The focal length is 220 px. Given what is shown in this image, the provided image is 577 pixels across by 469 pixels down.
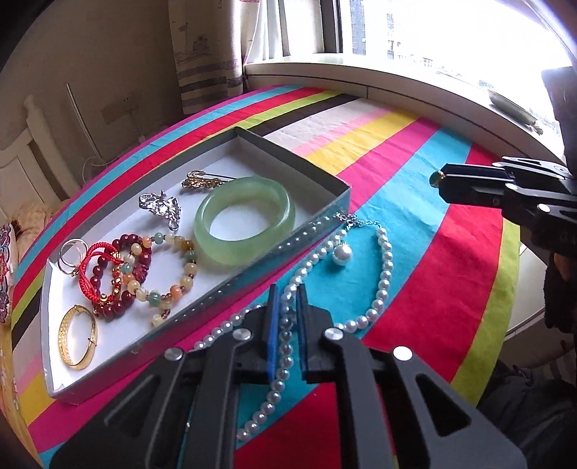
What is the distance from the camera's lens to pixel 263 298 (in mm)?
137

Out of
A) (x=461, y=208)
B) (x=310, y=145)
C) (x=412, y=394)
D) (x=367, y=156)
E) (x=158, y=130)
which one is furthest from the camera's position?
(x=158, y=130)

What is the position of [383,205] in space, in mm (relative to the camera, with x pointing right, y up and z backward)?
(82, 28, -178)

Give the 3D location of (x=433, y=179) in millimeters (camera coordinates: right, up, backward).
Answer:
(96, 38, -120)

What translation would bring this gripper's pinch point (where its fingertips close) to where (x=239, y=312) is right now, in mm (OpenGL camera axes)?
(-30, -12, 0)

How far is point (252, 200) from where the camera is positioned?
0.611 feet

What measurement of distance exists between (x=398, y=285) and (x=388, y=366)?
0.258 feet

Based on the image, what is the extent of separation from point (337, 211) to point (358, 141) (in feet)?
0.500

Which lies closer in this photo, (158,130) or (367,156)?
(367,156)

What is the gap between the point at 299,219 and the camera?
17.3 centimetres

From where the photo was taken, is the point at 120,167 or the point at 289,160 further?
the point at 120,167

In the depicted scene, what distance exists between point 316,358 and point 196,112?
87.6 centimetres

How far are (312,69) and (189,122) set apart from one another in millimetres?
305

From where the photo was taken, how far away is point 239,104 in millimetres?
408

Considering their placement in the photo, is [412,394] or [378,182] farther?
[378,182]

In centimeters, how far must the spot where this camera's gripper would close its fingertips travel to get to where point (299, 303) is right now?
2.9

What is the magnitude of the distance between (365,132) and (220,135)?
0.620 ft

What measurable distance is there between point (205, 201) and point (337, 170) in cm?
13.1

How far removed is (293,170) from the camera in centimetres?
19.0

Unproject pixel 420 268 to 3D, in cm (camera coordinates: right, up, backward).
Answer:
(9.4, -2.2, -13.7)

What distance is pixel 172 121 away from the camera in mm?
893

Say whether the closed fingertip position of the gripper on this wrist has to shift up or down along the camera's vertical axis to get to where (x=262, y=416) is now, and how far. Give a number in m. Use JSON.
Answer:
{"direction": "down", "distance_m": 0.060}

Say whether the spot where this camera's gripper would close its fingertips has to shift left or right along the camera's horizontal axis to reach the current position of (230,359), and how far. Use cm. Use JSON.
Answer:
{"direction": "left", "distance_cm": 1.9}

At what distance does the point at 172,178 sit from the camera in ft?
0.718

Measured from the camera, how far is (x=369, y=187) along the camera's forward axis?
0.194m

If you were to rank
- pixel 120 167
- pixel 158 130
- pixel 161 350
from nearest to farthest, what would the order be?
pixel 161 350
pixel 120 167
pixel 158 130

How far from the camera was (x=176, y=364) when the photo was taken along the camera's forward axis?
60mm
